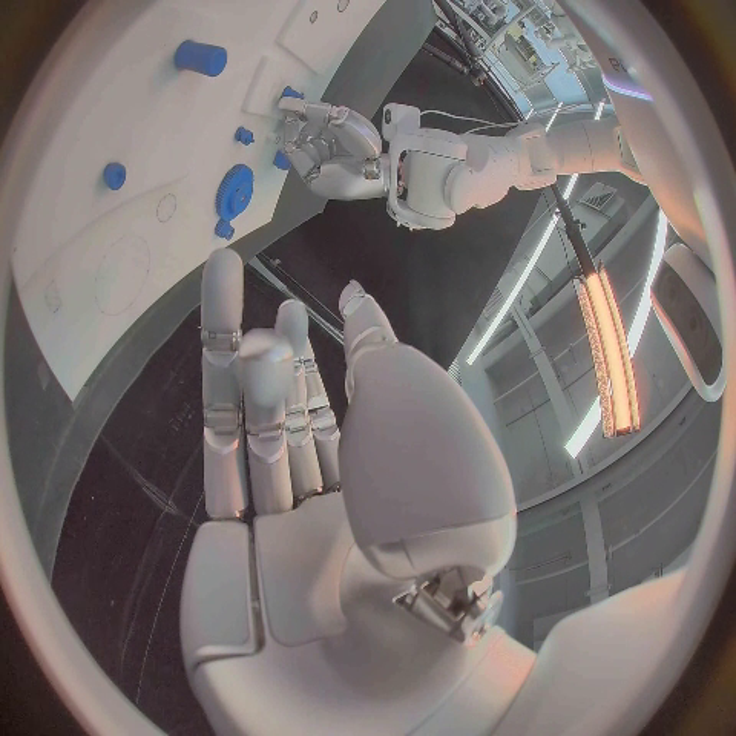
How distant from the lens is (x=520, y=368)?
2.35 m

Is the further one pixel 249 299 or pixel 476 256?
pixel 476 256

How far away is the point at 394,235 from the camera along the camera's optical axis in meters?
0.99

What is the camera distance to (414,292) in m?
1.14

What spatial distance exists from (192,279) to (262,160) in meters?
0.16

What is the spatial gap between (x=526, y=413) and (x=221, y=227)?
309.8 cm

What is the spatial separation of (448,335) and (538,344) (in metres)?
1.61

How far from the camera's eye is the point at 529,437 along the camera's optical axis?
200.8 centimetres

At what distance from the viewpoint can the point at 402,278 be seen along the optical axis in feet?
3.60

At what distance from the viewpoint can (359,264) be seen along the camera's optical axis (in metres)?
1.03

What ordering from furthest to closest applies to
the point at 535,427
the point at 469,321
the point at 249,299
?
1. the point at 535,427
2. the point at 469,321
3. the point at 249,299

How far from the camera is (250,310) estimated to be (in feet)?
2.37

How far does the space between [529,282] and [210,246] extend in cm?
390.0

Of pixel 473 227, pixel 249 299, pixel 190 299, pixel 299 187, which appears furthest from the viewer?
pixel 473 227

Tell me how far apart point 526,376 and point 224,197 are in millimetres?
3148

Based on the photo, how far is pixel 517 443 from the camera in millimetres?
2122

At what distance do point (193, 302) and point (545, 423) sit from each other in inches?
119.24

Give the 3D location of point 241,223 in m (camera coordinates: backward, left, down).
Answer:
(-0.252, 0.179, -0.174)

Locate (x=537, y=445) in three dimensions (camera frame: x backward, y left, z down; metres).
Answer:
(-1.880, -2.116, 0.746)

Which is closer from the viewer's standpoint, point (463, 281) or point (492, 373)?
point (463, 281)

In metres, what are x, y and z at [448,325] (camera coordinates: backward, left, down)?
(-1.257, -0.567, -0.217)

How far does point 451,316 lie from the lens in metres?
1.23

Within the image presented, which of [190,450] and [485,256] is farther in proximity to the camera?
[485,256]
